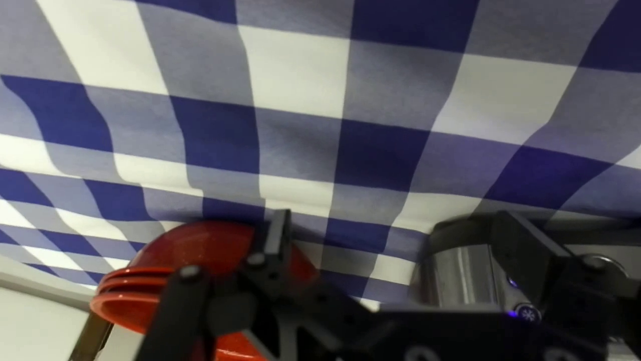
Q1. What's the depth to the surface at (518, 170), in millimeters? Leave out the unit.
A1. 187

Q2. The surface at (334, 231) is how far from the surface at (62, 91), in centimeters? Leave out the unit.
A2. 17.4

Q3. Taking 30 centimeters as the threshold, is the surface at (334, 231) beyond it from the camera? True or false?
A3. false

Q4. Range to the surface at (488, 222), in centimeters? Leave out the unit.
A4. 21.5

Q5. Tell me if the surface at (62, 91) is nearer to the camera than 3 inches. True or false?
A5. false

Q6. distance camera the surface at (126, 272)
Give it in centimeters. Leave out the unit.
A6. 20.6

